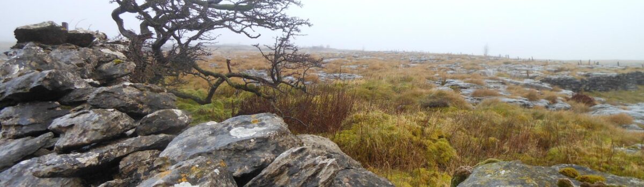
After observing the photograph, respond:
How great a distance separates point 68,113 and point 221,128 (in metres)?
2.00

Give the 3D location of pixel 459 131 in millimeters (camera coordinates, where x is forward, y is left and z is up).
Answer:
(7066, -3357, -923)

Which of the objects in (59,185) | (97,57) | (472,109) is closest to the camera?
(59,185)

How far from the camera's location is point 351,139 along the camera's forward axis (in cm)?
586

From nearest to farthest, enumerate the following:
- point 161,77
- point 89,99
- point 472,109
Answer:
1. point 89,99
2. point 161,77
3. point 472,109

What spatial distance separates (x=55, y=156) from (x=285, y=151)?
2.28 m

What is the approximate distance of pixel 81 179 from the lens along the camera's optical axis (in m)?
2.74

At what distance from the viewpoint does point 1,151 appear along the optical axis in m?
3.14

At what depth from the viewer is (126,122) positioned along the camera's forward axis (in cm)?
348

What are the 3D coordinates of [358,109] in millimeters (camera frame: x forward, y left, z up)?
(7688, -975, -420)

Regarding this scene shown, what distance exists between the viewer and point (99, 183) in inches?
111

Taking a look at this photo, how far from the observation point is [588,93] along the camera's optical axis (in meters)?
17.8

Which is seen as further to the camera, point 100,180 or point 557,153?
point 557,153

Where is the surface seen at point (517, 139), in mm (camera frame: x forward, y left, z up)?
(6672, -4491, -1056)

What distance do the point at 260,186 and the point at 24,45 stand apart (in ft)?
18.4

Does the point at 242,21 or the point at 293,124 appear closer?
the point at 293,124

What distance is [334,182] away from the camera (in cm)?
243

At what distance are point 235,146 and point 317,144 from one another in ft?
4.56

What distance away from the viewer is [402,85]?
14.1 meters

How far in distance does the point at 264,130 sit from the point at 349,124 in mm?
3538

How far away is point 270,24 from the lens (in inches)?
318

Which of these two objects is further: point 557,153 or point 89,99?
point 557,153

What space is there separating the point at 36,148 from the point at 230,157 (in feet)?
7.35
